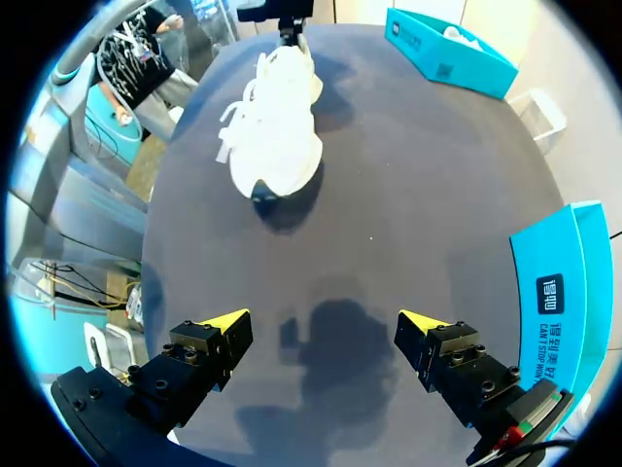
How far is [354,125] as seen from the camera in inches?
11.92

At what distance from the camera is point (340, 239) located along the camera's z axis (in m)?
0.253

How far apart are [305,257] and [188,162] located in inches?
11.91

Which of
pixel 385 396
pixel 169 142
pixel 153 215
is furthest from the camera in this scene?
pixel 169 142

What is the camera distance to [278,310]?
0.234m

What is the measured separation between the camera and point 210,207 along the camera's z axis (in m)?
0.280

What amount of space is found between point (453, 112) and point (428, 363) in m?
0.462

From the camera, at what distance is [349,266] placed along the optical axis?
0.243m

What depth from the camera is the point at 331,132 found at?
301 mm

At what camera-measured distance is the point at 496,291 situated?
21.6 centimetres

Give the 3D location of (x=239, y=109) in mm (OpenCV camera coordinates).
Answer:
(-181, -274, 342)

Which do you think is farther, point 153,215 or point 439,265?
point 153,215

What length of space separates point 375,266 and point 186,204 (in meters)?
0.313

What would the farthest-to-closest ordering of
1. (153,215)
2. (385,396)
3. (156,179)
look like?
(156,179)
(153,215)
(385,396)

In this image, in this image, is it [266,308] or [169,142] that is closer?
[266,308]

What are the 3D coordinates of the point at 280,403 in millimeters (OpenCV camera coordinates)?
(-59, 215, 200)

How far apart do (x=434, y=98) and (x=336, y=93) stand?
0.716 feet

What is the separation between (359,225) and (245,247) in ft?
0.498

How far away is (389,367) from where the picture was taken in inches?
8.12

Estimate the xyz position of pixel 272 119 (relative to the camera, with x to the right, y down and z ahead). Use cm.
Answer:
(-6.0, -13.7, 19.9)

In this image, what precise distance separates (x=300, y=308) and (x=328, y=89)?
406mm

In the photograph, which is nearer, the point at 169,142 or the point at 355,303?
the point at 355,303

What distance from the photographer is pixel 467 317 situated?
21.2 cm
